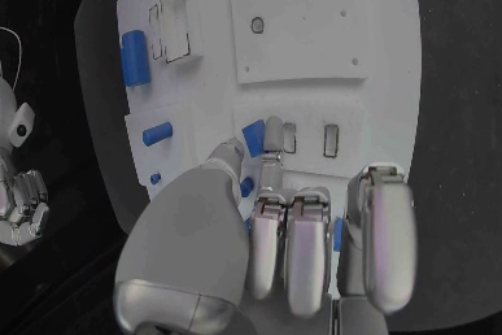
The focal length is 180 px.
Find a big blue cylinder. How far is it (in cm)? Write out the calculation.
Position in the image: (135, 66)
Edges: (132, 32), (137, 85)
Size in the image = √((137 − 132)² + (85 − 32)²) = 53 px
Actual size ≈ 5.9 cm
Depth = focal length × actual size / size in the image = 180 × 5.9 / 53 = 20.0 cm
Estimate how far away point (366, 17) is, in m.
0.090
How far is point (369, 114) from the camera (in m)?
0.116
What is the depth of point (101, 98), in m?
0.324
